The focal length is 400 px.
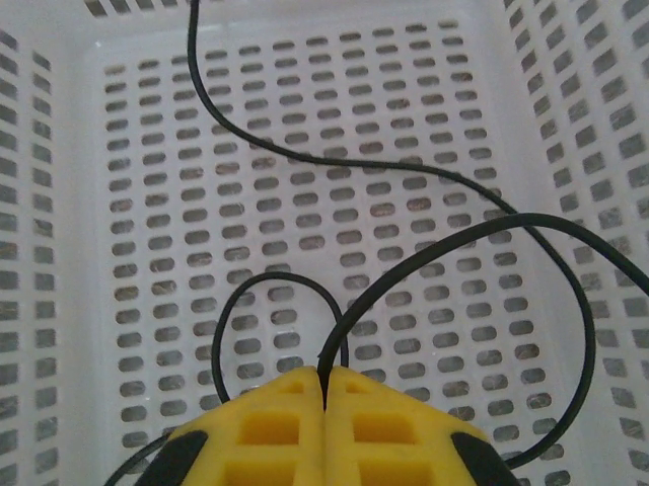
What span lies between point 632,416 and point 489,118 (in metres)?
0.127

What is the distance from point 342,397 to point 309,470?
2.2 centimetres

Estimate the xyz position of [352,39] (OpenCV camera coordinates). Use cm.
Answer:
(1.1, -9.3, 18.4)

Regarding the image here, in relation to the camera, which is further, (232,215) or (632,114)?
(232,215)

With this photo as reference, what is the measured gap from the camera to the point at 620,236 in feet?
0.445

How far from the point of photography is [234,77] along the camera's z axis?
0.180 metres

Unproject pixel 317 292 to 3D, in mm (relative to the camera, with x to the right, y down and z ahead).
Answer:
(-4, 21, 161)

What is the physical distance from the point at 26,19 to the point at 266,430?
185 millimetres

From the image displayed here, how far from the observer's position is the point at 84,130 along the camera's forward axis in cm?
17.4

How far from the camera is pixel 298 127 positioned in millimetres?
176

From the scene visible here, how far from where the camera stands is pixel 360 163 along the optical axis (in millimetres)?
170

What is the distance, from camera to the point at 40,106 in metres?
0.159

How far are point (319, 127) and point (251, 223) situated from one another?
0.052 m

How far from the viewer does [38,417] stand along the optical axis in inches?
5.34

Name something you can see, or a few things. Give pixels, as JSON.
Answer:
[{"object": "black cable", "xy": [406, 166]}]

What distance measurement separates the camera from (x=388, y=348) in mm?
157

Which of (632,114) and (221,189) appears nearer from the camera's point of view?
(632,114)
